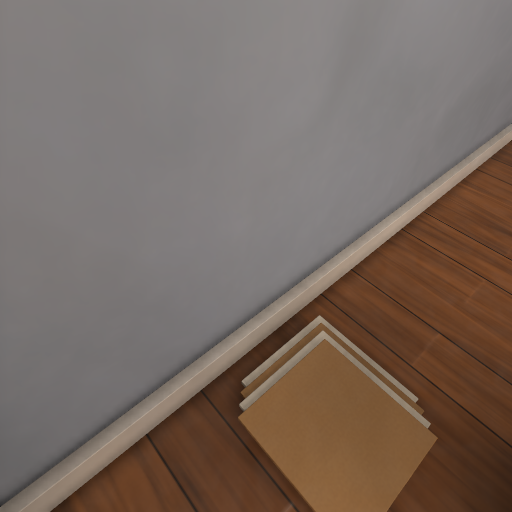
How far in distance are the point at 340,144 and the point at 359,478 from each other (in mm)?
576

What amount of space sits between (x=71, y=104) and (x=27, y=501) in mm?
603

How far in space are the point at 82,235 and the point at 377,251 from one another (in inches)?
34.18

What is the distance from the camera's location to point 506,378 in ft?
2.61

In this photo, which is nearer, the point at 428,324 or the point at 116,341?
the point at 116,341

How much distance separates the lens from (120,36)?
294mm

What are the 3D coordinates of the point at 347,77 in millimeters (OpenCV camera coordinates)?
(138, -269, 536)

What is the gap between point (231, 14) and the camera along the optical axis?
35.0 centimetres

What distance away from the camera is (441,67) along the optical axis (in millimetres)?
735

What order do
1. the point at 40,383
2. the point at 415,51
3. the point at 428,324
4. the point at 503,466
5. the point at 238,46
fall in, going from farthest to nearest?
the point at 428,324
the point at 503,466
the point at 415,51
the point at 40,383
the point at 238,46

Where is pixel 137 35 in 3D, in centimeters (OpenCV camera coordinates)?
(-10.1, -18.8, 30.3)

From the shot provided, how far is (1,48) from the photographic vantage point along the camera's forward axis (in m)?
0.25

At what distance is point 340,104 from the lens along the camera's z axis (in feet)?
1.85

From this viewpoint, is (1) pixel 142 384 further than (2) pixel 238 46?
Yes

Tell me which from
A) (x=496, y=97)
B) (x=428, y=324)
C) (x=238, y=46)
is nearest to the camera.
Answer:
(x=238, y=46)

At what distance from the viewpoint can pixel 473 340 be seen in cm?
85.9

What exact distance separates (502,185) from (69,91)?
4.806 ft

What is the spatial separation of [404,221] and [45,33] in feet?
3.41

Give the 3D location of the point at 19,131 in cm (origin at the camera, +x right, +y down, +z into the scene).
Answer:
(-18.9, -9.9, 28.3)

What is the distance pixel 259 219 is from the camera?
59.3 cm

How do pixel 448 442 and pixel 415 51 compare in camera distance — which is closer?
pixel 415 51

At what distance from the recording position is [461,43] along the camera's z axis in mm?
735

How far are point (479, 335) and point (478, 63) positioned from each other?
0.66 meters
